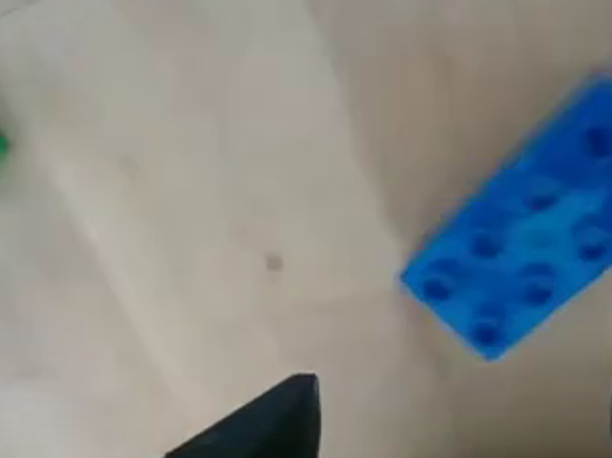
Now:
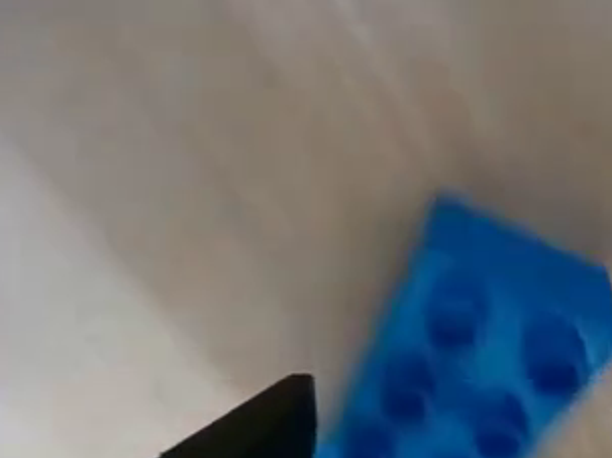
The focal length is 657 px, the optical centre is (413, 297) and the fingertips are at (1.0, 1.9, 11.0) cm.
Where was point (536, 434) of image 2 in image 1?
out of view
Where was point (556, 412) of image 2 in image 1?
out of view
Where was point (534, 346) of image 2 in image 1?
out of view
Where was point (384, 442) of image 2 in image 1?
[503, 233]
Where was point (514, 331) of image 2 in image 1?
out of view
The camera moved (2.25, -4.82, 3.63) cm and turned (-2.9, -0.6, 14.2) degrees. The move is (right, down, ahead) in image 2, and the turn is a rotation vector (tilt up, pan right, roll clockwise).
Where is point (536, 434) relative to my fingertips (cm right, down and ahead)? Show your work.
Match in image 1: out of view, so can't triangulate
Estimated depth: about 9.9 cm
Right of the camera = (x - centre x) * depth / focal length = (536 - 413) * 9.9 / 657 = 1.9 cm
Down from the camera = (y - centre y) * depth / focal length = (434 - 297) * 9.9 / 657 = 2.1 cm
Offset = (right, down, depth) - fingertips = (1.9, 2.1, 9.9) - (1.0, 1.9, 11.0) = (0.9, 0.2, -1.1) cm
Would the fingertips close on that exact spot? yes
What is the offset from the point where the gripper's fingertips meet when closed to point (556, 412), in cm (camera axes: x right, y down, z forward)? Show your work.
Match in image 1: out of view, so can't triangulate
Estimated depth: about 9.7 cm
Right of the camera = (x - centre x) * depth / focal length = (556 - 413) * 9.7 / 657 = 2.1 cm
Down from the camera = (y - centre y) * depth / focal length = (412 - 297) * 9.7 / 657 = 1.7 cm
Offset = (right, down, depth) - fingertips = (2.1, 1.7, 9.7) - (1.0, 1.9, 11.0) = (1.1, -0.2, -1.3) cm
Would the fingertips close on that exact spot? yes
